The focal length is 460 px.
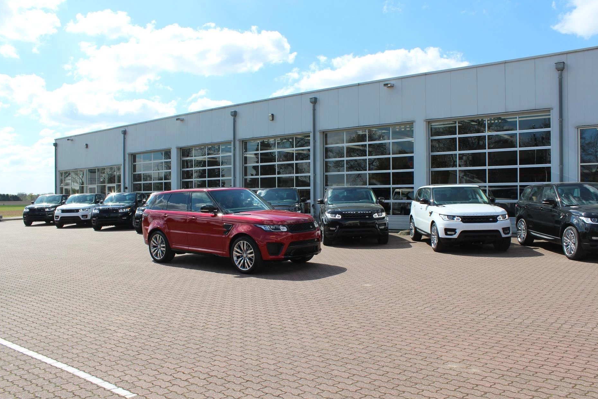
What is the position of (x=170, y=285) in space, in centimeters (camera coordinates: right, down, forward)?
(-225, 149, 808)

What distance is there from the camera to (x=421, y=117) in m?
18.8

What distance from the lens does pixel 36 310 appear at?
6.51 m

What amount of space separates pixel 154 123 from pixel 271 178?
35.6 ft

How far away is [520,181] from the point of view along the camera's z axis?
1706 cm

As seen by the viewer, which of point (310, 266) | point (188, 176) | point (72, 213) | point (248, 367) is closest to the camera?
point (248, 367)

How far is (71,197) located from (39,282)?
62.2ft

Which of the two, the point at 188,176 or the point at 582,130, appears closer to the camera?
the point at 582,130

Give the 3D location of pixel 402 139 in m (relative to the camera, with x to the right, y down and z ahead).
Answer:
(4.42, -2.55, 19.70)

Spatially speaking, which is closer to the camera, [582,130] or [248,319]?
[248,319]

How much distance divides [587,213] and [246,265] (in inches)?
294

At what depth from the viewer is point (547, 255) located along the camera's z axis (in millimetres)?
11242

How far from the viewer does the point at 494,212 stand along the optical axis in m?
11.4

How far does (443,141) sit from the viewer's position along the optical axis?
18.7 m

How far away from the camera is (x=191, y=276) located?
29.5 ft

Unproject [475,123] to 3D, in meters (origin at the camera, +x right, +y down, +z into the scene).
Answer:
(6.85, -2.97, 18.03)

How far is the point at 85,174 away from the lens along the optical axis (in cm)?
3740

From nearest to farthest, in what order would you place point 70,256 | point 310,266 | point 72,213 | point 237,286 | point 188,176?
point 237,286
point 310,266
point 70,256
point 72,213
point 188,176

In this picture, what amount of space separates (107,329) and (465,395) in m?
4.02

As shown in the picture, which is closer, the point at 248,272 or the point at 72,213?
the point at 248,272

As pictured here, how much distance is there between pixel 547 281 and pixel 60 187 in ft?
134

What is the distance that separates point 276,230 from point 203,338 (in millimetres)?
3950

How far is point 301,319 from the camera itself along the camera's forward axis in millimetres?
5732
